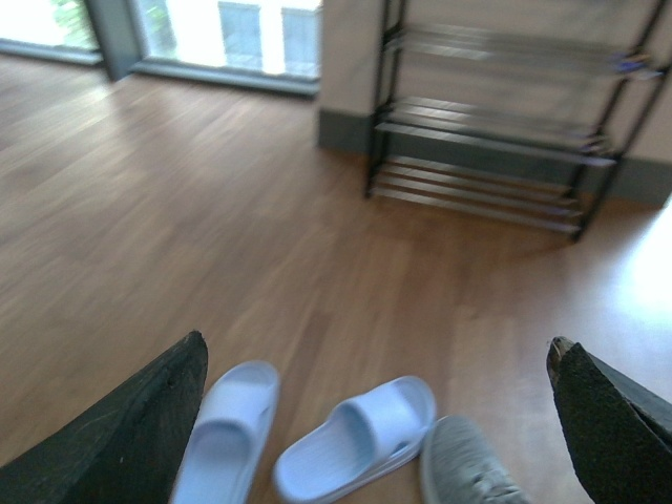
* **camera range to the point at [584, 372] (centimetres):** 8.5
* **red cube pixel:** Not visible
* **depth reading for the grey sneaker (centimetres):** 49.0
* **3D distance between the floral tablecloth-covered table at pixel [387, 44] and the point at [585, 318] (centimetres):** No floral tablecloth-covered table in view
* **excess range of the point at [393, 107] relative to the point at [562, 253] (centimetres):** 17.2
